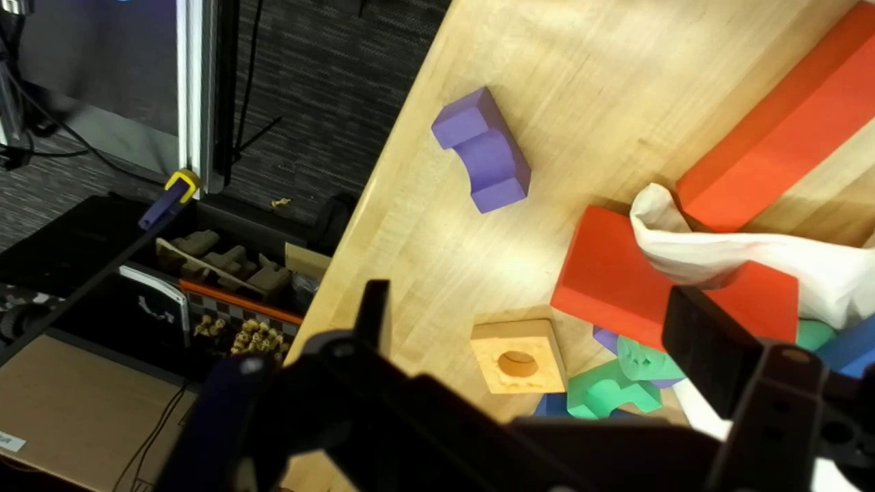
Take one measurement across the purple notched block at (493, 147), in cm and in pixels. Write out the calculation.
True size ≈ 4.0 cm
Endpoints: (464, 163), (513, 137)
Size in the image = √((513 − 464)² + (163 − 137)²) = 55 px
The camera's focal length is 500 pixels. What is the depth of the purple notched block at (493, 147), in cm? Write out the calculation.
Distance from the camera = focal length × true size / size in the image = 500 × 4.0 / 55 = 36.4 cm
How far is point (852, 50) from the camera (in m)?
0.267
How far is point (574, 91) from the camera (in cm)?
34.2
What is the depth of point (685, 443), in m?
0.091
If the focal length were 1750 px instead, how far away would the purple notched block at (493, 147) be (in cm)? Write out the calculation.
Distance from the camera = focal length × true size / size in the image = 1750 × 4.0 / 55 = 127.3 cm
